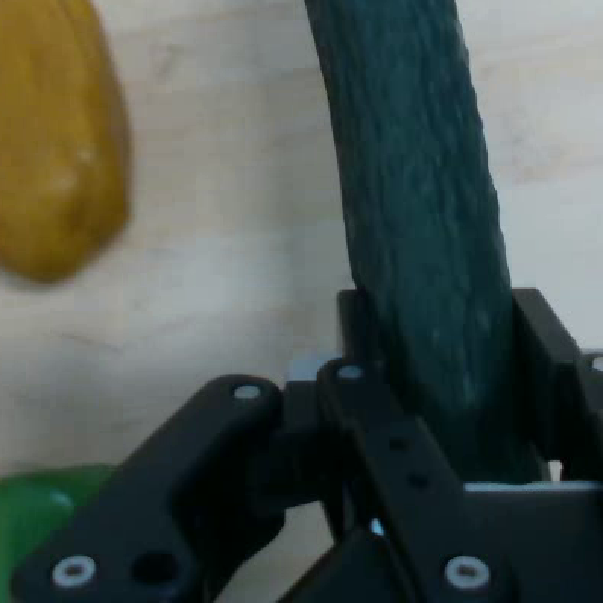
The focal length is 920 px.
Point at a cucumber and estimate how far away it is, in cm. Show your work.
Location: (426, 246)
Edges: (342, 189), (486, 160)
Size in pixels = √((486 - 342)² + (189 - 160)²) = 147 px
Real size ≈ 2.9 cm
Distance = focal length × real size / size in pixels = 920 × 2.9 / 147 = 18.1 cm
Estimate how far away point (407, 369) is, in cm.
17.3
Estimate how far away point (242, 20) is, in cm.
30.2
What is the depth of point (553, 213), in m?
0.279
